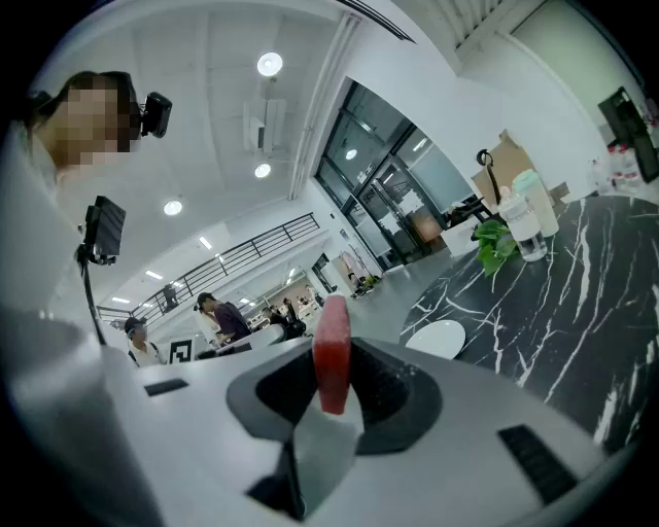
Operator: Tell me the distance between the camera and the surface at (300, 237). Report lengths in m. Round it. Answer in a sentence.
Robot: The z-distance from the camera to the surface at (300, 237) is 5.1 m.
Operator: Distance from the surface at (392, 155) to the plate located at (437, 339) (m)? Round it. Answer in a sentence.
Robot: As the crow flies, the plate located at (437, 339) to the surface at (392, 155) is 3.9 m.
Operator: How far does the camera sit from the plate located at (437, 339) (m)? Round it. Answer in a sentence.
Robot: From the viewpoint of this photo, the plate located at (437, 339) is 0.3 m away.
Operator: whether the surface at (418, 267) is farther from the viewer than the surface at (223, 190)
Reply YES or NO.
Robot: NO.
